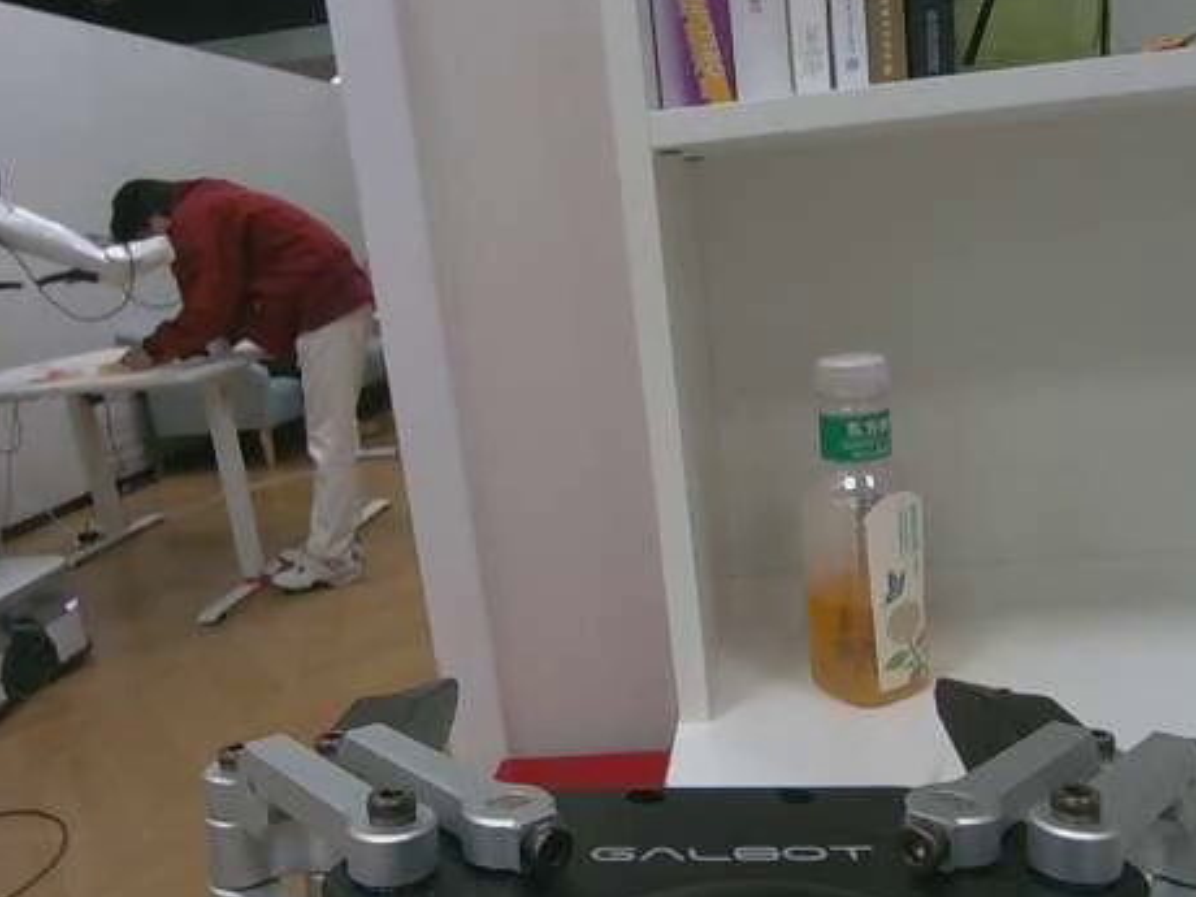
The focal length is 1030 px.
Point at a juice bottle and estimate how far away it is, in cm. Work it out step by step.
Location: (864, 534)
Endpoints: (854, 354), (872, 704)
Apparent size = √((872 - 854)² + (704 - 354)²) = 350 px
True size ≈ 20.4 cm
Depth = focal length · true size / apparent size = 1030 · 20.4 / 350 = 60.0 cm
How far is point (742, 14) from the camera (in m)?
0.555
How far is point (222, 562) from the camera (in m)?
3.579
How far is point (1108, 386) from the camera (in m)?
0.753
